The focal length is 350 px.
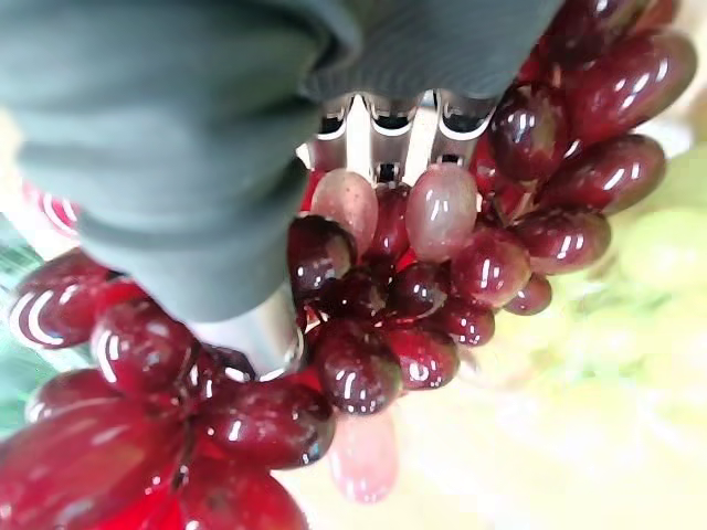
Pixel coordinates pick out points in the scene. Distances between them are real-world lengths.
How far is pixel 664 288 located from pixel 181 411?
15.8 cm

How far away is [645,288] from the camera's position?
0.127 metres

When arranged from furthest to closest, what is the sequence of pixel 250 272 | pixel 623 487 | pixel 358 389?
pixel 623 487 > pixel 358 389 > pixel 250 272

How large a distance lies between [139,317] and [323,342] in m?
0.042

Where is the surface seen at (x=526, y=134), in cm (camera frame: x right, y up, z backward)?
(5.2, 4.0, -9.6)

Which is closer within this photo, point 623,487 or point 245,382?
point 245,382

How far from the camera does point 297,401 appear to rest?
81mm

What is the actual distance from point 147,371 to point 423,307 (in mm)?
74

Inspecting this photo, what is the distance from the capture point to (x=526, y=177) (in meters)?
0.105

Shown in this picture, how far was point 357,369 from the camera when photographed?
8.5 cm

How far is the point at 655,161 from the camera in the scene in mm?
95

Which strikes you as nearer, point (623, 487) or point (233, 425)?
point (233, 425)

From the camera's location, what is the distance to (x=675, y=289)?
12.1 centimetres

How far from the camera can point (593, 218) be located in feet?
0.330

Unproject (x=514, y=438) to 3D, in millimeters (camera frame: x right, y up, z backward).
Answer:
(91, -81, -180)

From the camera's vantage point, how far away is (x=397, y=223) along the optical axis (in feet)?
0.362

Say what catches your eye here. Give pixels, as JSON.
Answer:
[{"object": "red grapes", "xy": [366, 352]}]

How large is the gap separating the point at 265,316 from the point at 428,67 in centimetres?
5.8
